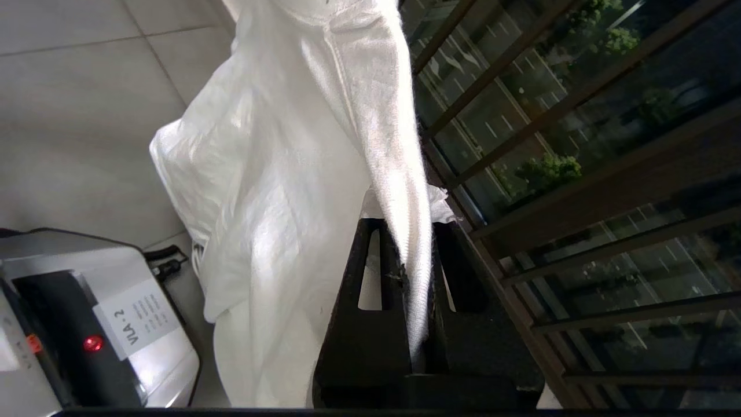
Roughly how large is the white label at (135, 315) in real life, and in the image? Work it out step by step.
Real span ≈ 9.1 cm
Edges: (122, 292), (151, 343)
Apparent span = √((151 − 122)² + (343 − 292)²) = 59 px
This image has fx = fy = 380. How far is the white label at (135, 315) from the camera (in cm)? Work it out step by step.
Depth = focal length × real span / apparent span = 380 × 9.1 / 59 = 58.6 cm
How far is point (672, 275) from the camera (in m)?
0.63
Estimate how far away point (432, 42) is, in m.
0.80
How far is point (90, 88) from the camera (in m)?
0.91
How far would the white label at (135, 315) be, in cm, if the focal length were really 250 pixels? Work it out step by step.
Depth = focal length × real span / apparent span = 250 × 9.1 / 59 = 38.6 cm
